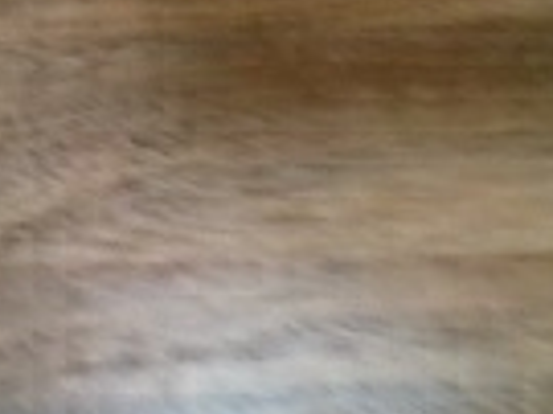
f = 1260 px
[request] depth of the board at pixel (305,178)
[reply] Roughly 0.231 m.
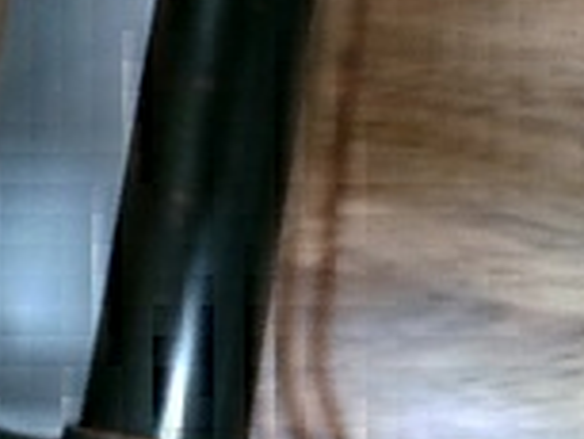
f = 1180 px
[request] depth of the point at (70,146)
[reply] Roughly 0.219 m.
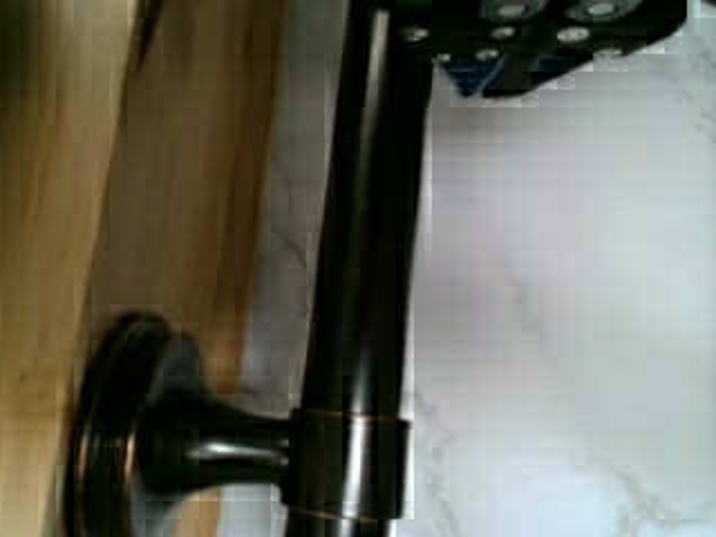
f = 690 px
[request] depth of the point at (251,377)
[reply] Roughly 0.237 m.
